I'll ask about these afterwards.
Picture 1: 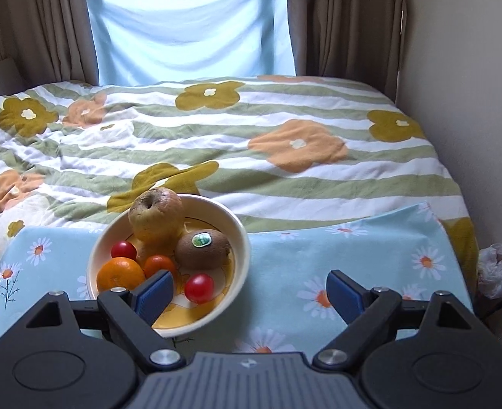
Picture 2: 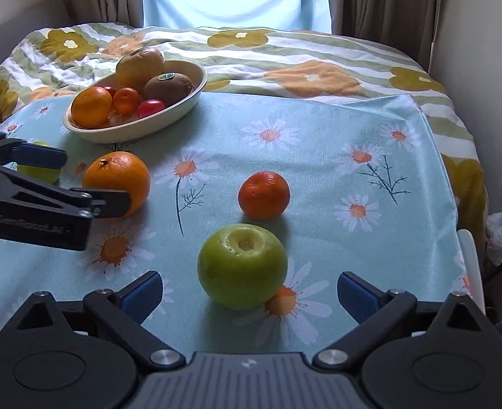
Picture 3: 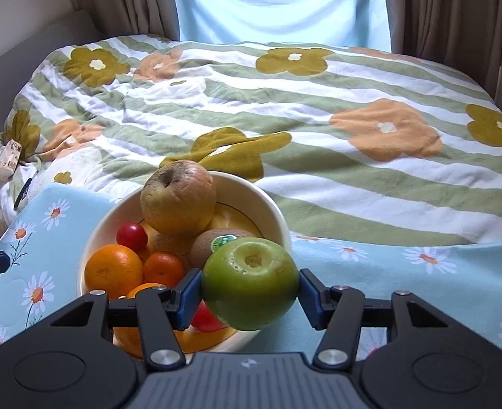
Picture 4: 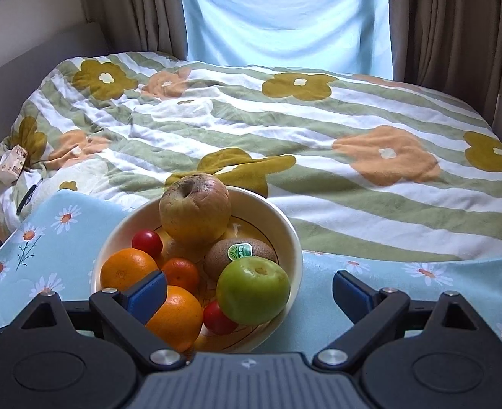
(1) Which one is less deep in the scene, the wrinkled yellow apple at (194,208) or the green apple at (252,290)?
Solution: the green apple
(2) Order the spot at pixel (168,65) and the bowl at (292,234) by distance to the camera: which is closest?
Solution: the bowl at (292,234)
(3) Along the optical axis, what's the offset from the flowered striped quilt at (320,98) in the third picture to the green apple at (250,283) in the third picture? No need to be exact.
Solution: -0.64 m
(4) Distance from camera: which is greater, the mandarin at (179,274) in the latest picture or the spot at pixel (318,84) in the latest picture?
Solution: the spot at pixel (318,84) in the latest picture
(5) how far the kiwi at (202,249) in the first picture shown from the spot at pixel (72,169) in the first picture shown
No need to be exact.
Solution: 0.78 m
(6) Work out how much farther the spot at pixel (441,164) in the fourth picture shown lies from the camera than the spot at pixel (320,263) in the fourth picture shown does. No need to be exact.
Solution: 0.35 m
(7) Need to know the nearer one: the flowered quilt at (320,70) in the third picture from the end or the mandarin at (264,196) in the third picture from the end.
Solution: the mandarin
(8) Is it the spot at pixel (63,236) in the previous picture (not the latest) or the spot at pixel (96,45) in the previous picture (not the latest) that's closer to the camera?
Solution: the spot at pixel (63,236) in the previous picture (not the latest)
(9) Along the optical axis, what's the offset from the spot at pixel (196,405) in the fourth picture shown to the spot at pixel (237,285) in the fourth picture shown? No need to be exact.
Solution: 0.15 m
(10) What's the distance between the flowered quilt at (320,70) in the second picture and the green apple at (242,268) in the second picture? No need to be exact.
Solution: 0.82 m
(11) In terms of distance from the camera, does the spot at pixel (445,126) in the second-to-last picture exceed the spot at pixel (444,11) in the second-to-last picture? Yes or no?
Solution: no
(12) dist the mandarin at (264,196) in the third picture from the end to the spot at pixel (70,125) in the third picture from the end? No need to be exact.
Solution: 0.25 m
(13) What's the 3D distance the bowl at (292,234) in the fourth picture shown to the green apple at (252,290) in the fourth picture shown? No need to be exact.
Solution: 0.08 m
